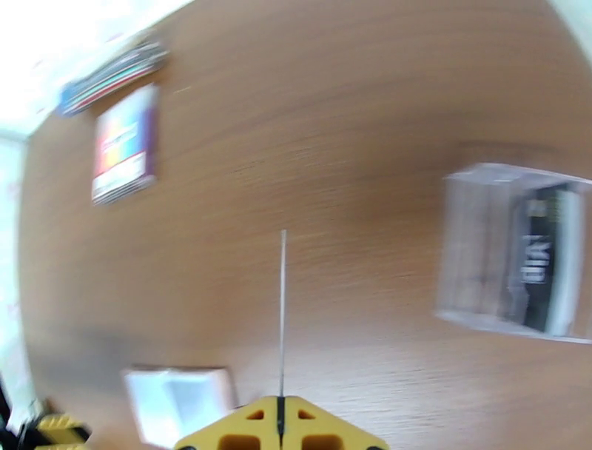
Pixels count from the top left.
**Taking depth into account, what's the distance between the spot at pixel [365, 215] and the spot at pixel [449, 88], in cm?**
Roughly 13.7 centimetres in a straight line.

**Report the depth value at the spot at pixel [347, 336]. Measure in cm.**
The depth is 23.7 centimetres.

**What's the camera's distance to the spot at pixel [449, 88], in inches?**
Estimated at 8.3 inches.

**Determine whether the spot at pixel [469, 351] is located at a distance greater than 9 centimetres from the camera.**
Yep.

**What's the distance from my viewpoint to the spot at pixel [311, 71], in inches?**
Depth: 10.1 inches.

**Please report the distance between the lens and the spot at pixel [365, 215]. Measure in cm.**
23.6 centimetres or so.

